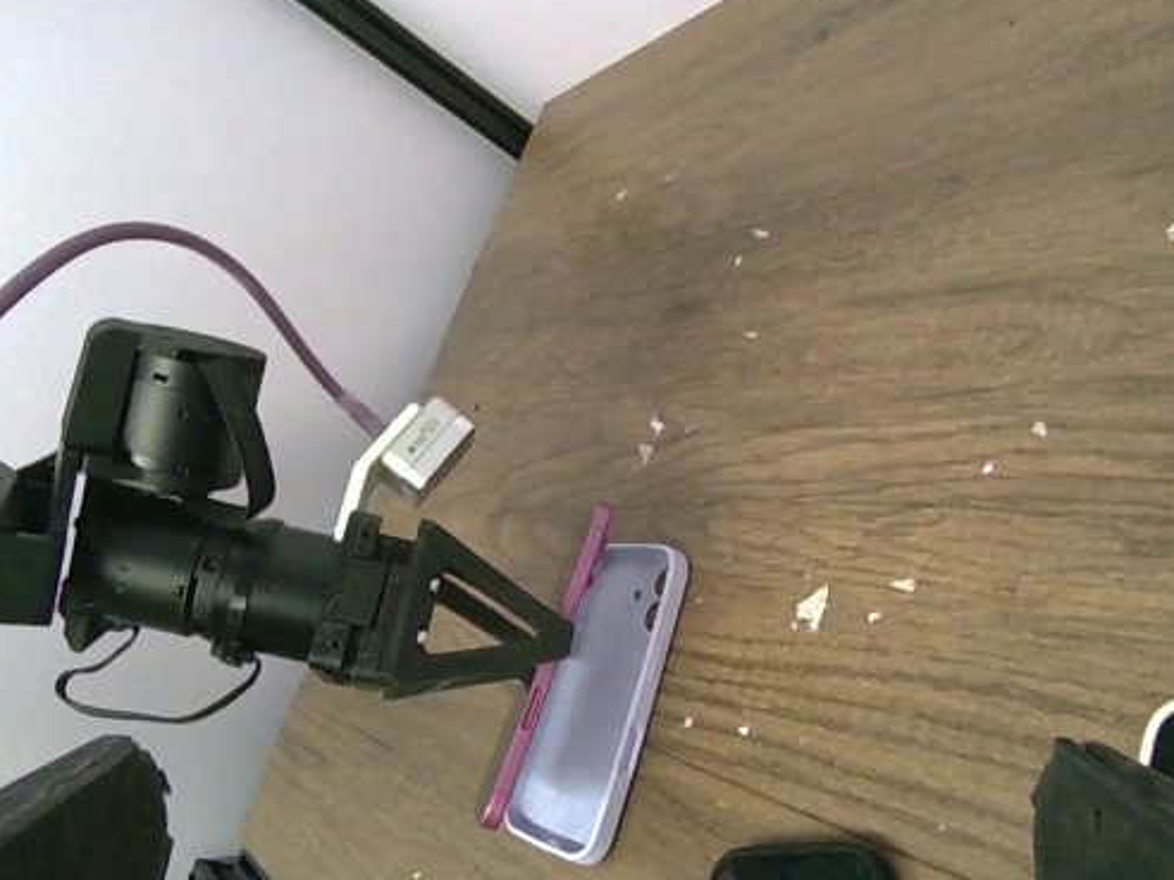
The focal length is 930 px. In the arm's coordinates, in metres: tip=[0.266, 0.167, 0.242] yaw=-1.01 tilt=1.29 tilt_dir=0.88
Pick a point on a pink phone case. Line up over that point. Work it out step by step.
Pink phone case: pixel (597, 533)
Spot straight below the gripper: below the image
Offset right in the image ≈ -0.233 m
Offset up in the image ≈ 0.263 m
Image right, in the arm's axes = (cos(yaw), sin(yaw)) = (cos(-1.01), sin(-1.01)) = (0.532, -0.847)
Image up, in the arm's axes = (-sin(yaw), cos(yaw)) = (0.847, 0.532)
Move = offset right · image right + offset up · image up = -0.233 · (0.532, -0.847) + 0.263 · (0.847, 0.532) = (0.099, 0.337) m
Target = tip + move = (0.266, 0.167) + (0.099, 0.337) = (0.365, 0.504) m
Length of the move = √(0.099² + 0.337²) = 0.351 m
Lined up to begin with (within 0.02 m)? 0.351 ≥ 0.02, so no
